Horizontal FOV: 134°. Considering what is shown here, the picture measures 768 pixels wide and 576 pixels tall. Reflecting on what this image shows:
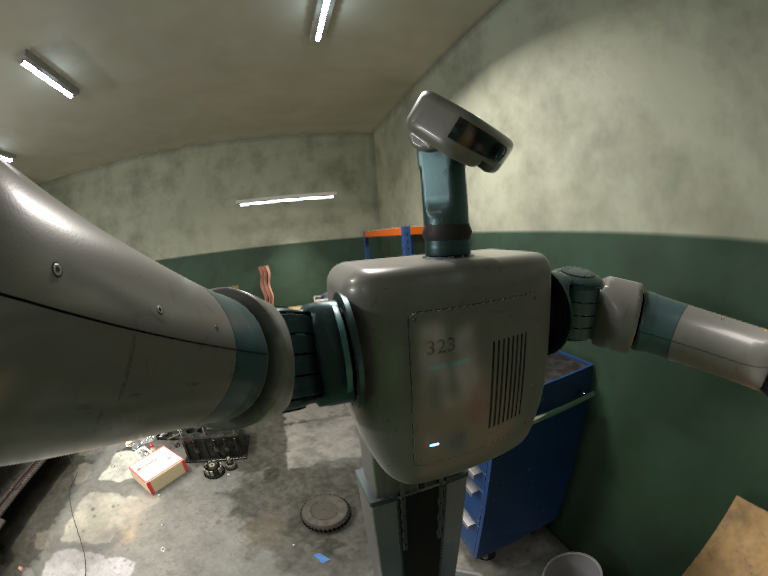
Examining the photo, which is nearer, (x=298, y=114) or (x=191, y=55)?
(x=191, y=55)

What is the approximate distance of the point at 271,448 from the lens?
84.30 inches

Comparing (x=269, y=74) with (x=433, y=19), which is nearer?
(x=433, y=19)

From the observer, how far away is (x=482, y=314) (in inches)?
14.17

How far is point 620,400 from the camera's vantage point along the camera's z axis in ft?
2.919

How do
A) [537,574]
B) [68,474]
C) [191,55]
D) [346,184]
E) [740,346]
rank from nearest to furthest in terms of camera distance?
[740,346]
[537,574]
[191,55]
[68,474]
[346,184]

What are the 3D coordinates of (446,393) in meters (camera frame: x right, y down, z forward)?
(0.072, 0.122, 0.362)

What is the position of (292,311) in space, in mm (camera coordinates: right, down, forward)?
(-98, 25, 340)

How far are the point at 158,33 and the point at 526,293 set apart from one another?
6.153 ft

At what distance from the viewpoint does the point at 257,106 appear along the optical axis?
2.204 m

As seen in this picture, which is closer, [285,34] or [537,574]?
[537,574]

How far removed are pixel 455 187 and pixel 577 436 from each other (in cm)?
120.0

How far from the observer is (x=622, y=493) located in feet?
2.695

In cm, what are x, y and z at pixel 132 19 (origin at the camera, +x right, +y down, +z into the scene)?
(-112.7, -120.4, 79.4)

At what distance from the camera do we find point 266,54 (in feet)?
4.838

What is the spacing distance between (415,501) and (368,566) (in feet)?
3.271

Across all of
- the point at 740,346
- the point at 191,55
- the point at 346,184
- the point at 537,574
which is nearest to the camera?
the point at 740,346

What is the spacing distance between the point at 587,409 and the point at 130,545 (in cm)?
238.8

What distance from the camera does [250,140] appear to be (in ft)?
9.649

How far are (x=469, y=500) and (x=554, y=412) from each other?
52.5cm

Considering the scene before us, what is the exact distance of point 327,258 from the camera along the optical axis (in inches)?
132.06

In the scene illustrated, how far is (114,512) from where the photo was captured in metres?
1.207

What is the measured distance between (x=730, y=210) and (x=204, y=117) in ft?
10.321
